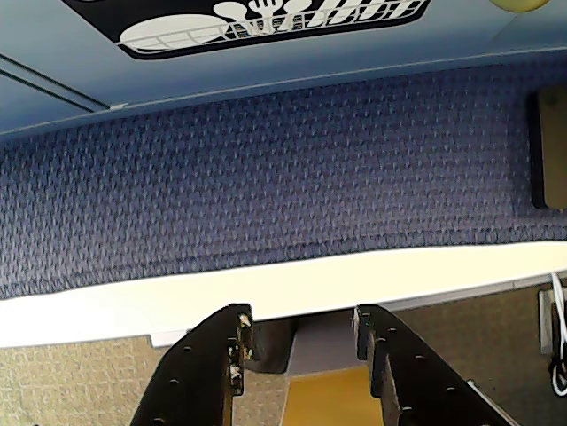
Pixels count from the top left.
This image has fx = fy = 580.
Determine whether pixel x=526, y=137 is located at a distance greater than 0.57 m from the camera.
No
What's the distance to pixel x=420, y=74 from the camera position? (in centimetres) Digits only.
27.1
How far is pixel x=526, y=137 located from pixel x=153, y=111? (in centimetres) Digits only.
17.8
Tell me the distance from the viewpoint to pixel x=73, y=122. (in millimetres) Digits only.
274
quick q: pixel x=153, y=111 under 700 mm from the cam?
Yes
